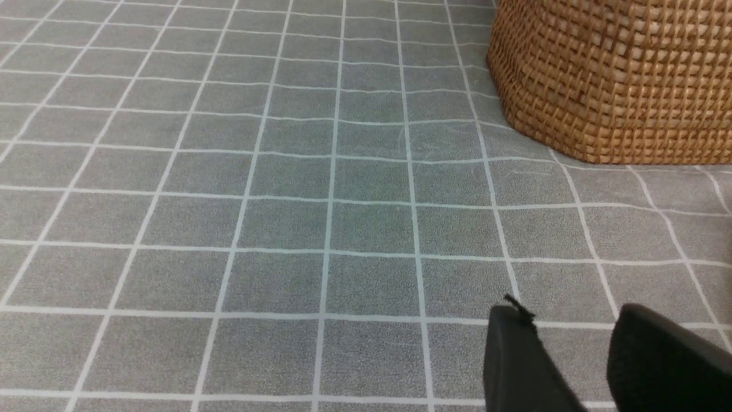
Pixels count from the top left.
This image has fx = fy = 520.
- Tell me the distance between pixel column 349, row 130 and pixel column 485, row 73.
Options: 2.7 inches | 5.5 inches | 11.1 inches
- 5.5 inches
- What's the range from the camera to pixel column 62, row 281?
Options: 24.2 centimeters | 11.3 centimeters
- 24.2 centimeters
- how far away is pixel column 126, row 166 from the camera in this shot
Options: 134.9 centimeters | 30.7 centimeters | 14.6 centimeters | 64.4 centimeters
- 30.7 centimeters
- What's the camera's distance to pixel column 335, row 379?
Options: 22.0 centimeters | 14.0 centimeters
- 22.0 centimeters
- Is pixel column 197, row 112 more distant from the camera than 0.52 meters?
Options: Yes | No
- No
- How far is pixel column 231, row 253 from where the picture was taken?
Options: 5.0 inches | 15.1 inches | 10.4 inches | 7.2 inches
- 10.4 inches
